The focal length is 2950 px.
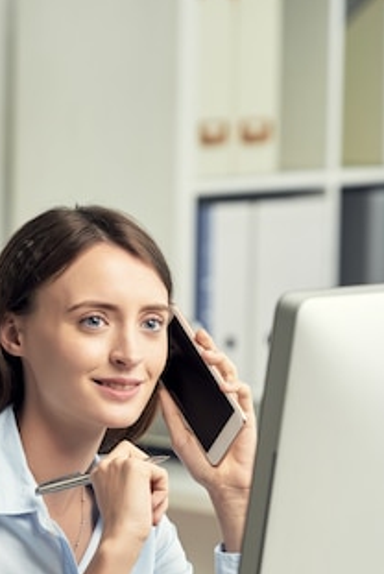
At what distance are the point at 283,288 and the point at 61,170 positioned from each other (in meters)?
0.49

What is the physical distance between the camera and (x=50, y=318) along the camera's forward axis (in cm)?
284

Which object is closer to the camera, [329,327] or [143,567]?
[329,327]

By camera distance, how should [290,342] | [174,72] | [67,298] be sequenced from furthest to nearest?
[174,72] > [67,298] > [290,342]

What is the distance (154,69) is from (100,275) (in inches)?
101

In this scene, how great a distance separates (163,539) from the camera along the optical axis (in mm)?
3004

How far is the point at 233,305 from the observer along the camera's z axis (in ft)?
18.2

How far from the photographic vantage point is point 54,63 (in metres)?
5.53

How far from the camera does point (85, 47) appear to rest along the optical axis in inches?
217

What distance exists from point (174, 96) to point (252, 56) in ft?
0.94

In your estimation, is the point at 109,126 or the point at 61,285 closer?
the point at 61,285

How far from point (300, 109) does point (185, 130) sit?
54 cm

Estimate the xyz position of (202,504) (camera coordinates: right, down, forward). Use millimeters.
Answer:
(16, 340, 4595)

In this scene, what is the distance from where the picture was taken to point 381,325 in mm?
2064

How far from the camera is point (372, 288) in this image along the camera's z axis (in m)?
2.07

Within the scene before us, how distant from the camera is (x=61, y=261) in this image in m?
2.86

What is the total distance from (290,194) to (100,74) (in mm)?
600

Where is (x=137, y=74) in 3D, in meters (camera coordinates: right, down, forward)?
(-0.10, -0.39, 5.42)

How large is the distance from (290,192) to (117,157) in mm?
549

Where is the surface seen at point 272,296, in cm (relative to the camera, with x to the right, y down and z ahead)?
(15, 2, 568)

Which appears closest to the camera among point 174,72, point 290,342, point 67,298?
point 290,342

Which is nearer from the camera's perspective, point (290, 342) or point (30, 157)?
point (290, 342)

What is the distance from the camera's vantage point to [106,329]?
282 centimetres
